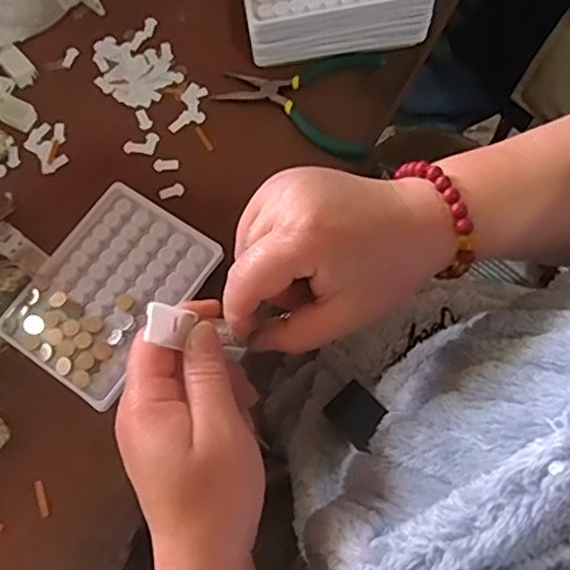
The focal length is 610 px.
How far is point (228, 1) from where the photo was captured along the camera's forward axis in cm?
49.8

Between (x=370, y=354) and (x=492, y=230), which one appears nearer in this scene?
(x=492, y=230)

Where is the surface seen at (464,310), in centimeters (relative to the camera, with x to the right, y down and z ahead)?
(13.9, 2.1, 48.2)

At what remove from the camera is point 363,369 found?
456 mm

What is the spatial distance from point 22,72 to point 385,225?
0.336 meters

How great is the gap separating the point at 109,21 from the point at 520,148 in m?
0.340

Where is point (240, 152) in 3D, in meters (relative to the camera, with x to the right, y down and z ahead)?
(-0.033, -0.096, 0.452)

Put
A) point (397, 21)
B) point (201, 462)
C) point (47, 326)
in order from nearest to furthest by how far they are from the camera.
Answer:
point (201, 462)
point (47, 326)
point (397, 21)

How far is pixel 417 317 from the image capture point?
18.50 inches

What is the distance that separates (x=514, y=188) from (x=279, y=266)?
0.128m

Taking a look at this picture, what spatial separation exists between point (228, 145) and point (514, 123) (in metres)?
0.570

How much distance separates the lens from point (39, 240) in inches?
16.83

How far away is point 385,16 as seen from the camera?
44.8 cm

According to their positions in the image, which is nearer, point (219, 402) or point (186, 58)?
point (219, 402)

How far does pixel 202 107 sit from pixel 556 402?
33.0cm

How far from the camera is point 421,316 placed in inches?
18.55

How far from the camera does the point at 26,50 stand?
480 millimetres

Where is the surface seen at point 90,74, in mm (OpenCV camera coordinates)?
(-151, -162, 477)

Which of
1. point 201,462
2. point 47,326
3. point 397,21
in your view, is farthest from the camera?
point 397,21

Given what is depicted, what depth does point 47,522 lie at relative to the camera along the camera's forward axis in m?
0.362

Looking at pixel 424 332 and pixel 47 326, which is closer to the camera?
pixel 47 326

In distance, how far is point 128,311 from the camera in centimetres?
39.6

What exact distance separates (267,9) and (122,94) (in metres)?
0.126
